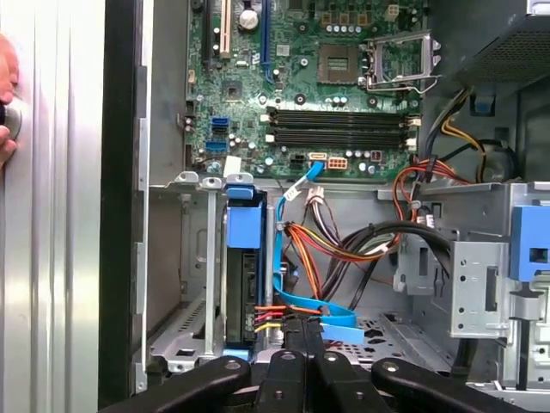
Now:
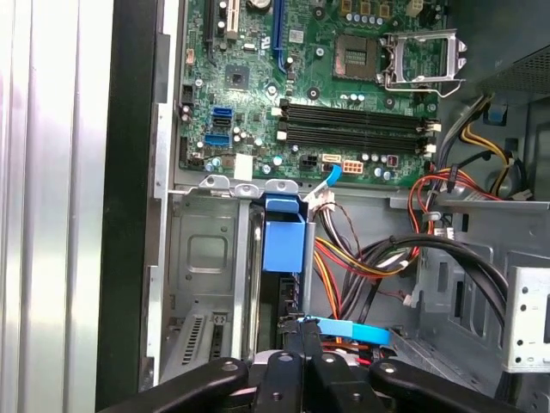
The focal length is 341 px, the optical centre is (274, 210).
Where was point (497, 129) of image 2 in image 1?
[485, 120]
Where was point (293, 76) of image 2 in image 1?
[281, 85]
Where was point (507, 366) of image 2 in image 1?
[451, 331]
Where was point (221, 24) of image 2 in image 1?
[215, 47]
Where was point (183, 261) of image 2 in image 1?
[193, 252]
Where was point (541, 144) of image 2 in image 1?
[531, 131]
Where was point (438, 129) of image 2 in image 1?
[418, 123]
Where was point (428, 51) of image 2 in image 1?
[408, 51]
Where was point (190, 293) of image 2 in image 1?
[199, 280]
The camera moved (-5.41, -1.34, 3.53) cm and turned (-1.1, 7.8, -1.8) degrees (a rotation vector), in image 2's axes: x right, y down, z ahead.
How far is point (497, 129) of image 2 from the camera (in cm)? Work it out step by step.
Match in image 1: (485, 120)
Lens distortion: small
With the camera's turn undone = (485, 120) rotated by (1.1, -7.8, 1.8) degrees = (429, 125)
Disparity in x = 429 - 497 = -68 px
Pixels from centre = 429 - 274 = 155 px
Depth = (focal length * move right - pixels from centre * move ahead) / disparity = (341 * (-5.41) - 155 * 3.53) / (-68) = (-1844.81 - 547.15) / (-68) = -2391.96 / (-68) = 35.2 cm
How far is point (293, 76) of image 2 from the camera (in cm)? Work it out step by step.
Match in image 1: (281, 85)
Lens distortion: small
With the camera's turn undone = (281, 85) rotated by (1.1, -7.8, 1.8) degrees = (238, 76)
Disparity in x = 238 - 293 = -55 px
Pixels from centre = 238 - 274 = -36 px
Depth = (focal length * move right - pixels from centre * move ahead) / disparity = (341 * (-5.41) - (-36) * 3.53) / (-55) = (-1844.81 - (-127.08)) / (-55) = -1717.73 / (-55) = 31.2 cm
